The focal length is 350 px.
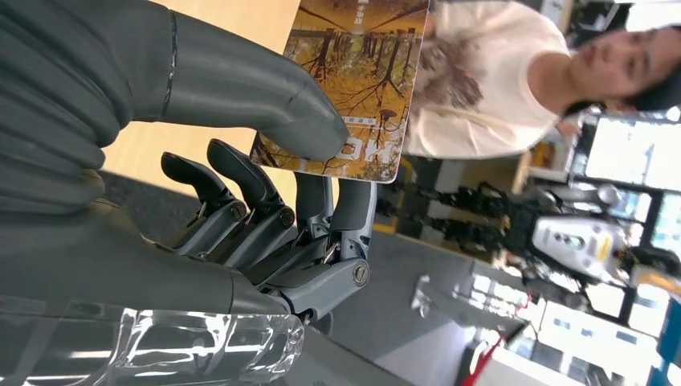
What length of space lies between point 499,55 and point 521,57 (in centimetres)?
5.2

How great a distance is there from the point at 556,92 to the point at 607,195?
3.963ft

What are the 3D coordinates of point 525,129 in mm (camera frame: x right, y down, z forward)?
(476, -173, 878)

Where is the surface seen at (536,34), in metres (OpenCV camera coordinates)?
(0.490, -0.403, 0.850)

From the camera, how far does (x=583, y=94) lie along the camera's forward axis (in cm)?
79.7

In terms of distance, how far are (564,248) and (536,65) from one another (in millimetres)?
1200

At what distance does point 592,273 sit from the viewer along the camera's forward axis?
64.27 inches

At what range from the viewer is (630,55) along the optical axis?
28.28 inches

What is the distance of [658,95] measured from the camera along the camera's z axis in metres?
0.72

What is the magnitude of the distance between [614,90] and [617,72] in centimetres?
3.8

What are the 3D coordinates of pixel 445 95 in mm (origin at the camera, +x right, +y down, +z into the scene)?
(288, -277, 936)

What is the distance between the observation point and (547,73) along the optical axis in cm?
82.8

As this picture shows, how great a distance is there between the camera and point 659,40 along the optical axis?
0.69m

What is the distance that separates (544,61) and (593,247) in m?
1.20

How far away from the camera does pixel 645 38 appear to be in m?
0.71

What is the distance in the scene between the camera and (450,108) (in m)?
0.93

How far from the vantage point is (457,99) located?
0.92 metres
